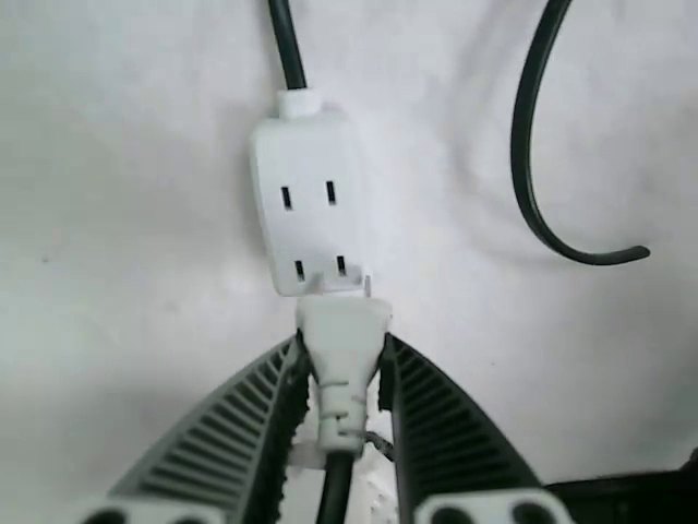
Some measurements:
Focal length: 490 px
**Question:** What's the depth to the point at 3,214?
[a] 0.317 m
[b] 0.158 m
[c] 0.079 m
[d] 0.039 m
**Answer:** b

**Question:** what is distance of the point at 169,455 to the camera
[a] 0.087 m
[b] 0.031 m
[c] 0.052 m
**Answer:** a

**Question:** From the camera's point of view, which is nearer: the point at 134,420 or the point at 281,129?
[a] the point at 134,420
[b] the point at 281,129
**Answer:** b

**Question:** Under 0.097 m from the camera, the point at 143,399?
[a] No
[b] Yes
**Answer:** a

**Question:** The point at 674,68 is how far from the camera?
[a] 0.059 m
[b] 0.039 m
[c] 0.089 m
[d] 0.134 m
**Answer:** d

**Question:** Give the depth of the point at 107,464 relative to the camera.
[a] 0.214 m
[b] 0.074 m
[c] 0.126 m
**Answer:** a

